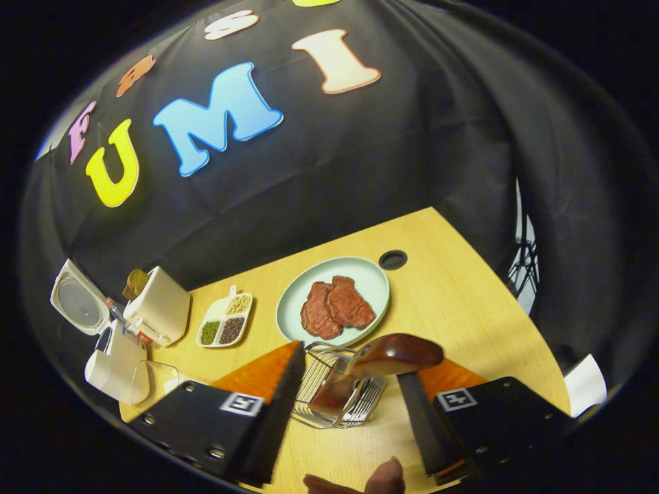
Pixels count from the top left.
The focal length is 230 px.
Which has the larger distance to the camera, the surface at (x=314, y=197) or the surface at (x=401, y=154)?
[1] the surface at (x=401, y=154)
[2] the surface at (x=314, y=197)
Answer:
2
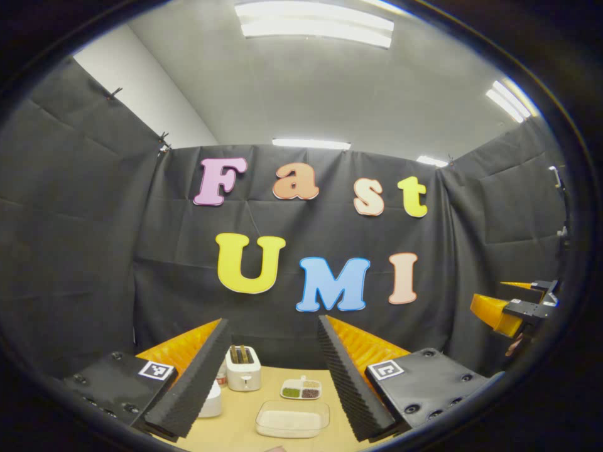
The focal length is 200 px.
Which has the larger distance to the camera, the surface at (x=389, y=237) or the surface at (x=294, y=140)?
[1] the surface at (x=294, y=140)
[2] the surface at (x=389, y=237)
Answer:
1
